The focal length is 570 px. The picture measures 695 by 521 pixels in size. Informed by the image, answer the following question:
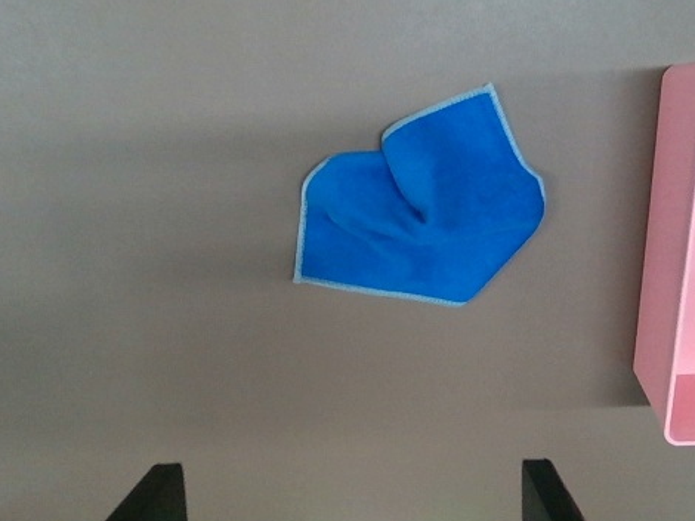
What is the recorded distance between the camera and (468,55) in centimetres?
47.9

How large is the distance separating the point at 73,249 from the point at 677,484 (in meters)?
0.68

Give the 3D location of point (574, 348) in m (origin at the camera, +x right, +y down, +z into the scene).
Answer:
(0.229, 0.089, 0.559)

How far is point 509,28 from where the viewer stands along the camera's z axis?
46.9cm

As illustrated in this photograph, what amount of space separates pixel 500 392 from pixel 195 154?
38.1 centimetres

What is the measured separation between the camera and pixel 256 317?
583 millimetres

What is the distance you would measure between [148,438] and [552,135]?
0.53 meters

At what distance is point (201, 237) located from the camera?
56.0 cm

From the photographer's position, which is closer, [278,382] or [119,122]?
[119,122]

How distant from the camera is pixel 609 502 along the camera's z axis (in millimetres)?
618

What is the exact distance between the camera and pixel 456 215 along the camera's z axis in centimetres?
48.8

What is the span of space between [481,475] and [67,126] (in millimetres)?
545

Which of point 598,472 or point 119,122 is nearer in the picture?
point 119,122

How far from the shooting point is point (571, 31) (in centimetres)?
46.3

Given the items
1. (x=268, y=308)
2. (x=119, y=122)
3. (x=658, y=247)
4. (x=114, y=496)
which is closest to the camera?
(x=658, y=247)

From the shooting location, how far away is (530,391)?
1.903 feet

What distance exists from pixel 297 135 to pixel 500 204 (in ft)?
0.62

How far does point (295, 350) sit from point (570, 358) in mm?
280

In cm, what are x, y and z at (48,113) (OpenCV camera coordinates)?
(-26.8, -13.3, 53.5)

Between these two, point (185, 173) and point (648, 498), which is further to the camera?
point (648, 498)

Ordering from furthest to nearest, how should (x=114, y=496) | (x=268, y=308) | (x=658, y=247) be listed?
(x=114, y=496)
(x=268, y=308)
(x=658, y=247)

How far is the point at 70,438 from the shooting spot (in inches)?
25.82

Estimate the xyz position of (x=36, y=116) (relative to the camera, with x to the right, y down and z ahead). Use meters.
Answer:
(-0.279, -0.130, 0.536)
